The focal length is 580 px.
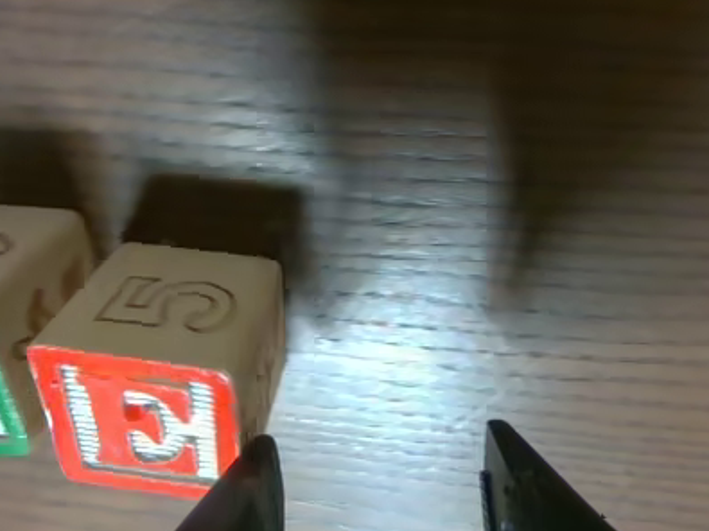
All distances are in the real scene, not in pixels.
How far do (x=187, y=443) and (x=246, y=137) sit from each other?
48 mm

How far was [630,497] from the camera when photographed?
0.13 metres

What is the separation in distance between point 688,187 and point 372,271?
0.05m

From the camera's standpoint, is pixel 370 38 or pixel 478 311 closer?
pixel 370 38

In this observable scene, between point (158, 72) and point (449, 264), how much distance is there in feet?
0.19

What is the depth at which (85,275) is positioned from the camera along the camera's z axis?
4.09 inches

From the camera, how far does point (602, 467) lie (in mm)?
123

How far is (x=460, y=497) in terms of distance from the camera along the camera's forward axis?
133mm

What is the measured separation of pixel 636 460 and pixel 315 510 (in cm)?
7.4

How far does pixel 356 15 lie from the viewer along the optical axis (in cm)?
8.3

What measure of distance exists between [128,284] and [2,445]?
0.105 ft

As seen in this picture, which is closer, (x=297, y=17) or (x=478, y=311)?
(x=297, y=17)

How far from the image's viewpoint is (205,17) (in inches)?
3.36

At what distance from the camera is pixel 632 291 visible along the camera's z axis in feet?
0.33

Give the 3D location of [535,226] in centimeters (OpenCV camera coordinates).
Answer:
(3.0, -0.6, 9.7)

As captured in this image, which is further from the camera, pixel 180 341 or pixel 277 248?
pixel 277 248

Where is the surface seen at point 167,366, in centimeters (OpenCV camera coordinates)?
(-2.6, 1.4, 8.0)

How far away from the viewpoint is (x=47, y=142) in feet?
0.32

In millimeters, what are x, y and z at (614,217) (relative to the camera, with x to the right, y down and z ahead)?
(43, -8, 94)

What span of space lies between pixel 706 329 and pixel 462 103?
0.06 m

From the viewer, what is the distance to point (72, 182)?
0.10 metres
